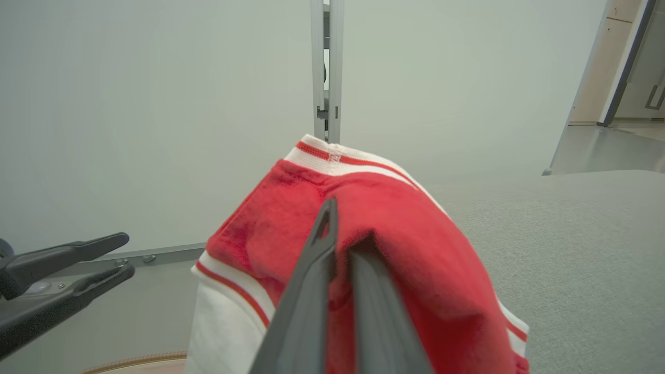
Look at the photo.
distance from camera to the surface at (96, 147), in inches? 25.2 inches.
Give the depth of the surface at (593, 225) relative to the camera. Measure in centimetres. 41.9 centimetres.
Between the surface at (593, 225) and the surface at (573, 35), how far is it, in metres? 0.766 metres.
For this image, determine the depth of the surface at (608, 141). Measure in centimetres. 220.2 centimetres.
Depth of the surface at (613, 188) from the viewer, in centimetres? 55.1 centimetres.
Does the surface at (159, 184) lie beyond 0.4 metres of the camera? Yes.
